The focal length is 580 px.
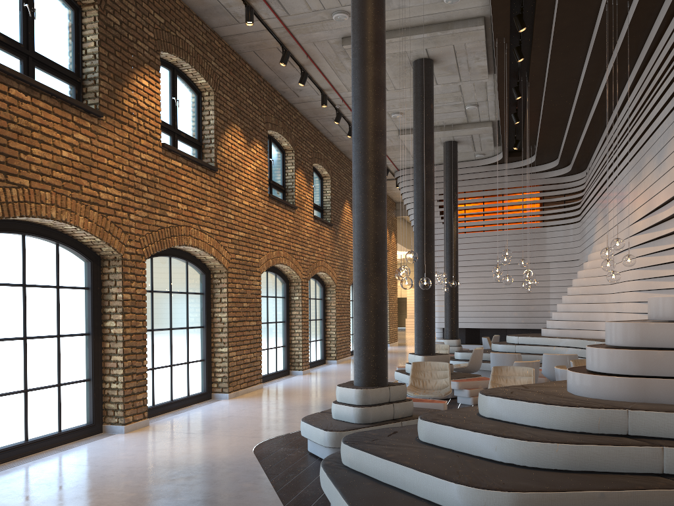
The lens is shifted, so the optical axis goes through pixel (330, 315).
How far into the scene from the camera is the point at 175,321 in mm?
9103

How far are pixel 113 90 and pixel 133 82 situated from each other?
0.44 m

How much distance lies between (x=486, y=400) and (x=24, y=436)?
4921mm

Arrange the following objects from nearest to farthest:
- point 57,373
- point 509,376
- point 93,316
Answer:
point 57,373 → point 93,316 → point 509,376

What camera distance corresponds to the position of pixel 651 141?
812 cm

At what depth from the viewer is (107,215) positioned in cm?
702

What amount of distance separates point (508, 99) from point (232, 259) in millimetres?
6883

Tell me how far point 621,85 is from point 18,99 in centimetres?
950

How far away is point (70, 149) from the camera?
640cm

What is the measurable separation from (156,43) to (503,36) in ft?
17.9

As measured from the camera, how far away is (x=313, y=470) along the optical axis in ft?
18.3

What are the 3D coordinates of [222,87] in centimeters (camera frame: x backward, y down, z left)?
(-988, -389, 183)

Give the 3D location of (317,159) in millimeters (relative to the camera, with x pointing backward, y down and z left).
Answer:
(-14792, -3974, 323)

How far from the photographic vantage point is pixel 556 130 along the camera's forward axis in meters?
13.9

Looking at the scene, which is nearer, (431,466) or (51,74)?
(431,466)

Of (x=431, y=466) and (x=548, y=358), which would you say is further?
(x=548, y=358)

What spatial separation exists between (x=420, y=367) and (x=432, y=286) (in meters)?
2.35

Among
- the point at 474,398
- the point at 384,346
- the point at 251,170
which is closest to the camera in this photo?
the point at 384,346

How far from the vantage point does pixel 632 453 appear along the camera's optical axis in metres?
3.41

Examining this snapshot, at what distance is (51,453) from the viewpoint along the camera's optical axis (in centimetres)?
634

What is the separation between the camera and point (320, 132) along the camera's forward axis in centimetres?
1507

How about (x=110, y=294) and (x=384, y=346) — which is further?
(x=110, y=294)

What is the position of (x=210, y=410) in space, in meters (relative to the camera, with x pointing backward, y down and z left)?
(-8.96, 1.45, 1.84)
